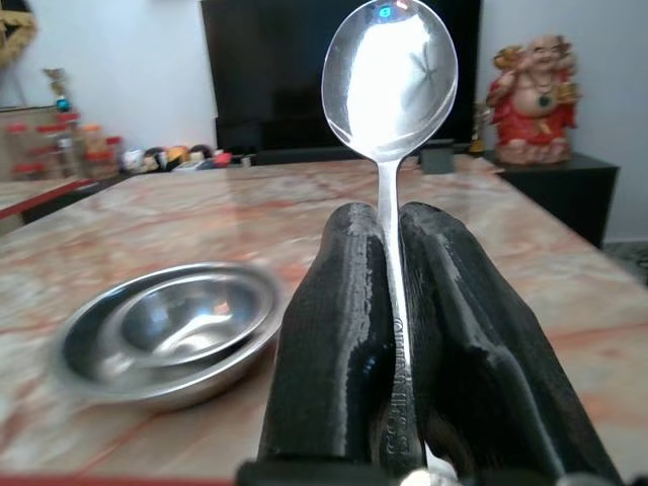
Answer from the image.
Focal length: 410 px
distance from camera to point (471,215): 572mm.
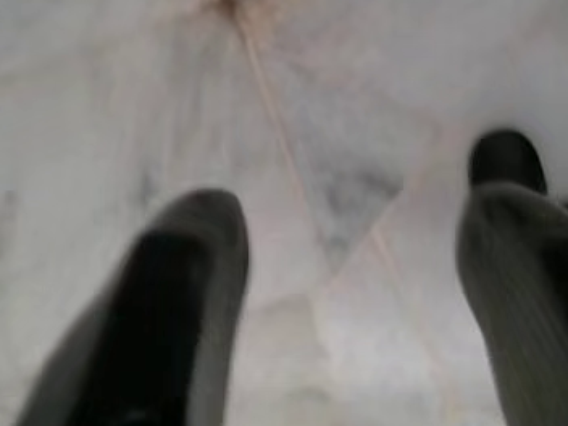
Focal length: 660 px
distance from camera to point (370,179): 666mm.
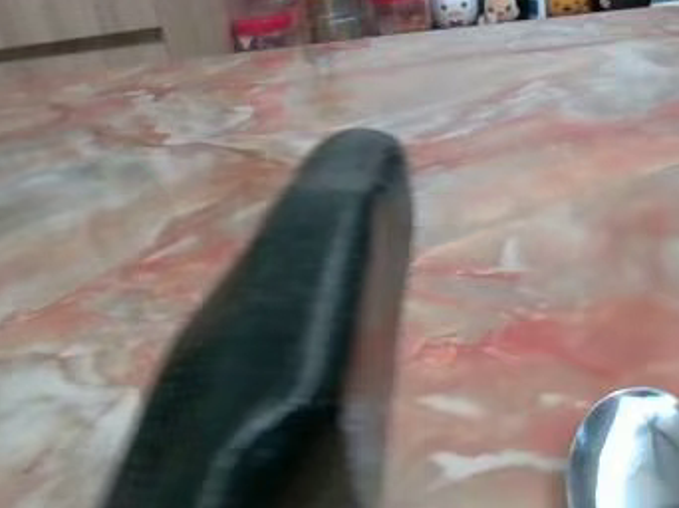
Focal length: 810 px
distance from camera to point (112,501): 67mm.
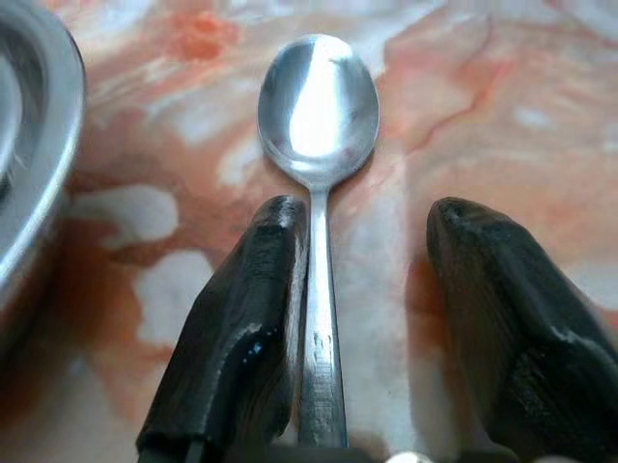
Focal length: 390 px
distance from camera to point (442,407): 83mm.
